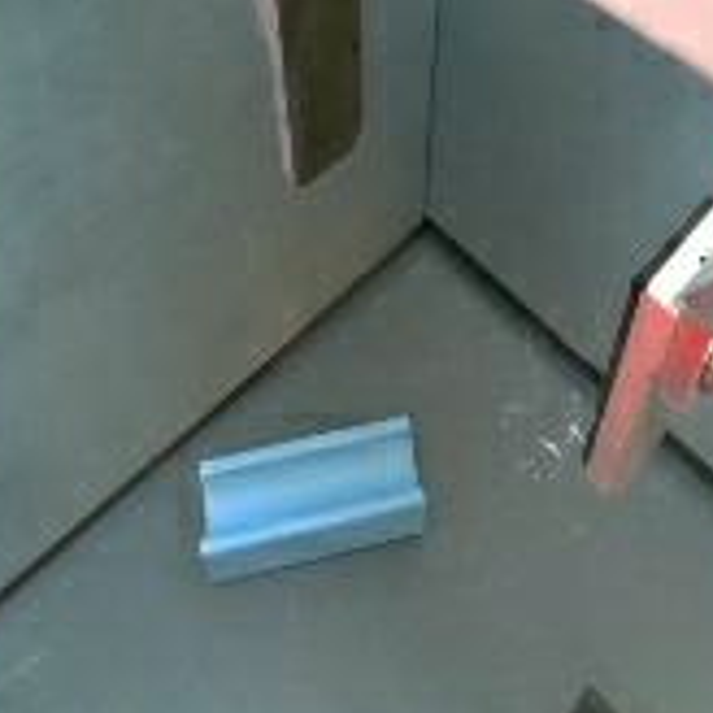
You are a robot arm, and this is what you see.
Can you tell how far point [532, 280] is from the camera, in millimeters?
Around 373mm.
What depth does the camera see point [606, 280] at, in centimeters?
Around 34.9cm.
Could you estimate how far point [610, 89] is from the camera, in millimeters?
Around 353mm.
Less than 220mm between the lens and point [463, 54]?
No.
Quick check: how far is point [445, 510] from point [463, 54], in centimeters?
Around 20.6cm.
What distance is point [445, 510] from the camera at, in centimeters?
Around 32.5cm.
